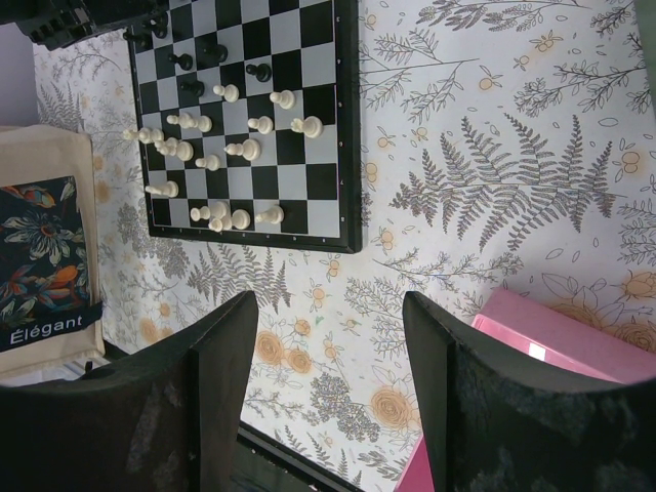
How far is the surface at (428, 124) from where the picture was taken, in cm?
31 centimeters.
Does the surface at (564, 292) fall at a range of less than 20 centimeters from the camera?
No.
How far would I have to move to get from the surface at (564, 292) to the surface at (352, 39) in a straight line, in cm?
25 centimeters.
